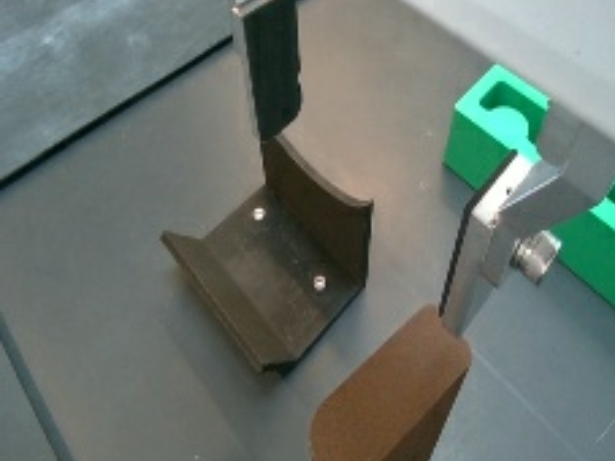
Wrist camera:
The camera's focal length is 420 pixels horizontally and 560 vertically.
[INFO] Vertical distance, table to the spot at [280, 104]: 17.8 cm
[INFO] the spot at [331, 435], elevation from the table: 15.0 cm
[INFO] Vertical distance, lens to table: 28.5 cm
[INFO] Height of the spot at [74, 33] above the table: 4.8 cm
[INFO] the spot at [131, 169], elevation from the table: 0.0 cm
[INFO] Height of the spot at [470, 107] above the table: 4.9 cm
